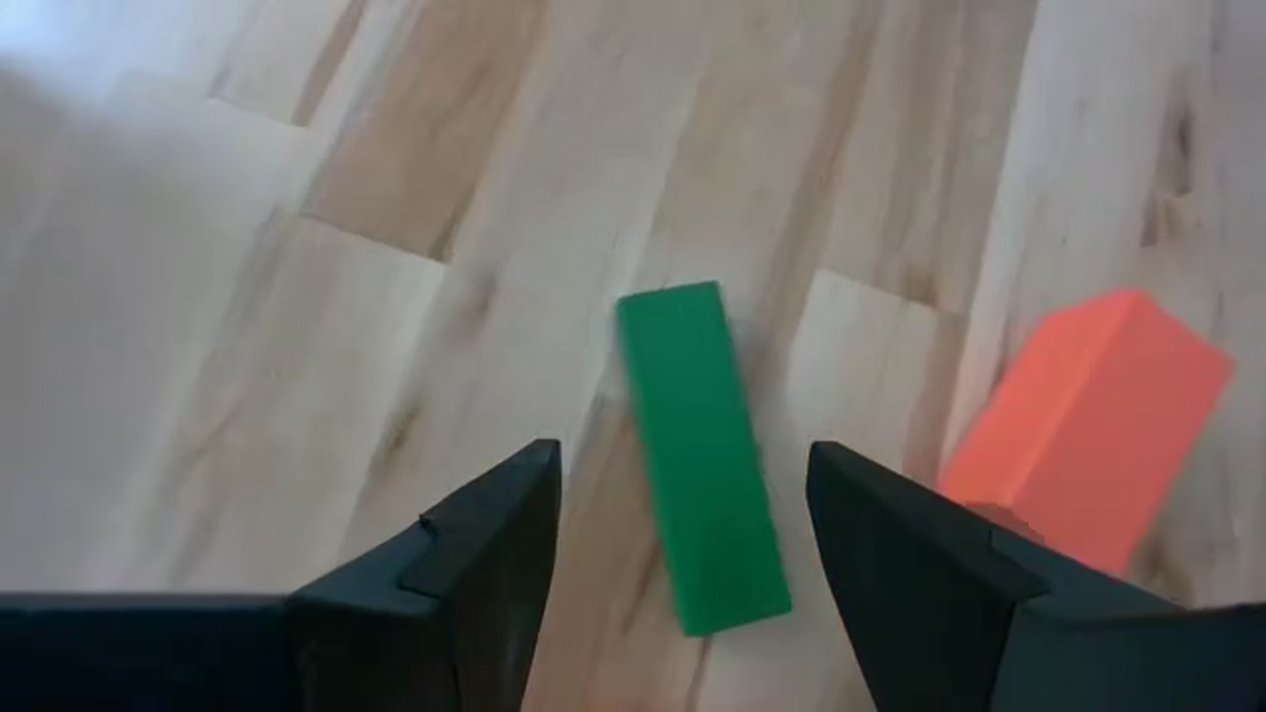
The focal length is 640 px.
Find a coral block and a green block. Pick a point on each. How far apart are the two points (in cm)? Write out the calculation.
Coral block: pixel (1079, 428), depth ≈ 13.4 cm
Green block: pixel (705, 459), depth ≈ 14.0 cm
Difference across the image ≈ 7.9 cm
Depth difference = 14.0 − 13.4 = 0.6 cm
Total distance = √(difference across the image² + depth difference²) = √(7.9² + 0.6²) = 7.9 cm
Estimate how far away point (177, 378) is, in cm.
14.3
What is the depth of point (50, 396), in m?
0.140
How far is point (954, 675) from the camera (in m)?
0.069
